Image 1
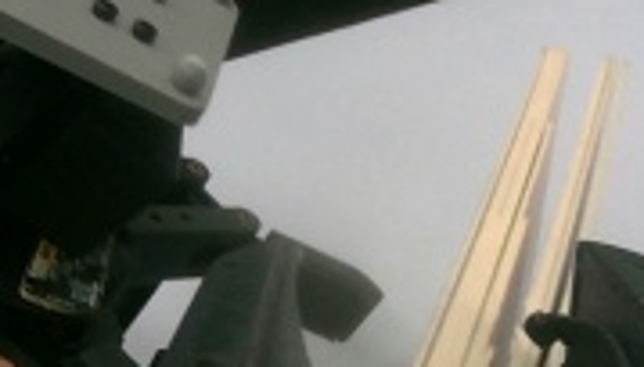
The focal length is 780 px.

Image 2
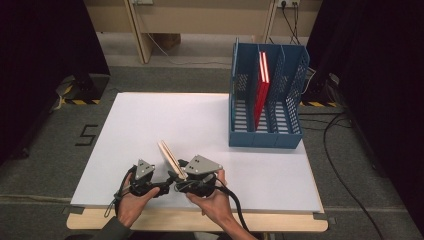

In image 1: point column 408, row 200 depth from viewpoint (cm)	35.1
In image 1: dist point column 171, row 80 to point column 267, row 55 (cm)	34.1
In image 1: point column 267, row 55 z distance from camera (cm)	46.5
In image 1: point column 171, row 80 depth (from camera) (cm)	12.9
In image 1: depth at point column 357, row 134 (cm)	39.6
